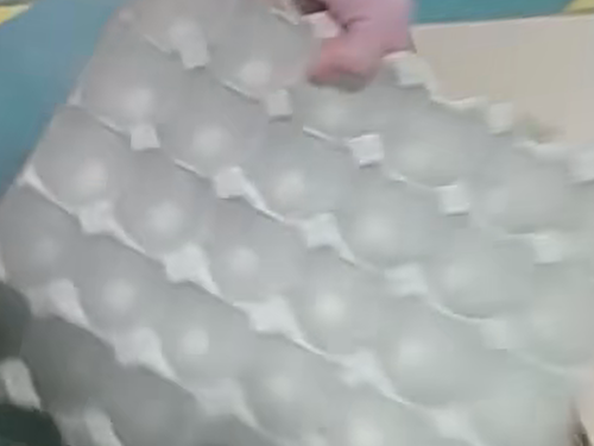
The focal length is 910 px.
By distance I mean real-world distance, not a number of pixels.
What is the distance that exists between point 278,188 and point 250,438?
5.38 inches

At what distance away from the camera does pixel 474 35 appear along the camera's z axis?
0.888m

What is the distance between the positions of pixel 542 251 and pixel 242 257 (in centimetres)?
15.0

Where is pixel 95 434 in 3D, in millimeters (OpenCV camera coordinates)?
(-99, 105, 437)

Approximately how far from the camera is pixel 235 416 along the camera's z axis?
1.480 feet

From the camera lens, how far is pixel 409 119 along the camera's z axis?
507 mm

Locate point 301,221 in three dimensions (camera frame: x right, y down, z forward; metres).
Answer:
(0.001, 0.000, 0.468)

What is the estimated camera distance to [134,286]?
1.619ft

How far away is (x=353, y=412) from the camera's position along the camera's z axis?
488mm

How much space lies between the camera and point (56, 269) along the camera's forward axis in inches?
19.10

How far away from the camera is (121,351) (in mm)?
448

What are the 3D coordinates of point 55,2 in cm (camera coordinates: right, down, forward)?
(-39.4, -36.0, 145.3)

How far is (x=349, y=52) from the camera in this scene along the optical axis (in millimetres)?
468

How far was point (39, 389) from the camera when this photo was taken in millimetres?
471
